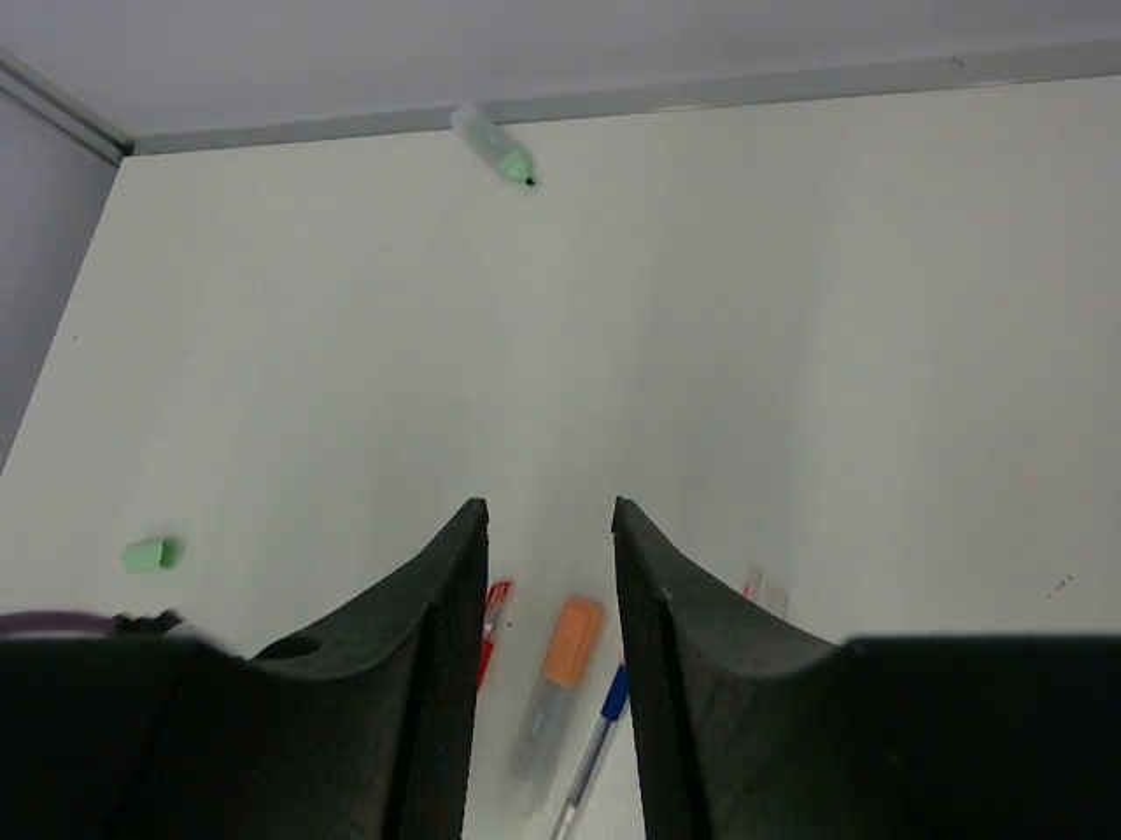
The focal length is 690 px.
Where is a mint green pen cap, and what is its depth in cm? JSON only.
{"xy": [149, 555], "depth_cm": 51.0}
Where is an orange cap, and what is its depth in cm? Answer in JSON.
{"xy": [582, 616], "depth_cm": 37.8}
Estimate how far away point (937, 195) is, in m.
0.39
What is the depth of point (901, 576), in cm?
34.1
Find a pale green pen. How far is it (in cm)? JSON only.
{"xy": [493, 140], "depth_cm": 50.8}
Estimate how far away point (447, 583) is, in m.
0.10
